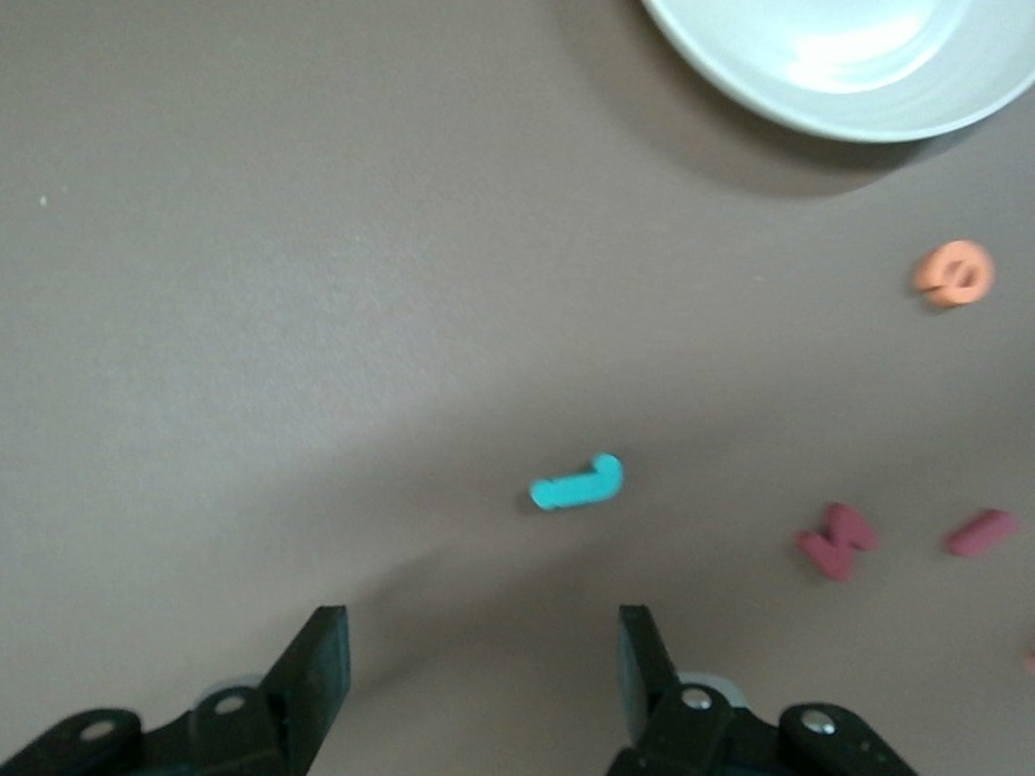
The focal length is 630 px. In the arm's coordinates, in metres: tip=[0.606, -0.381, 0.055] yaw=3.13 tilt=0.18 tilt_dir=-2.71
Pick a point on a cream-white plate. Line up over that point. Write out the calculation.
Cream-white plate: pixel (864, 71)
Spot straight below the gripper: (467, 567)
Gap right in the image ≈ 0.162 m
Gap up in the image ≈ 0.188 m
Image right, in the arm's axes = (cos(yaw), sin(yaw)) = (cos(3.13), sin(3.13)) = (-1.000, 0.012)
Image up, in the arm's axes = (-sin(yaw), cos(yaw)) = (-0.012, -1.000)
Move = gap right * image right + gap up * image up = 0.162 * (-1.000, 0.012) + 0.188 * (-0.012, -1.000) = (-0.164, -0.186) m
New position = tip + move = (0.606, -0.381) + (-0.164, -0.186) = (0.442, -0.567) m
Distance to move = sqrt((-0.164)^2 + (-0.186)^2) = 0.248 m
Lined up before moving (within 0.02 m)? 0.248 >= 0.02, so no
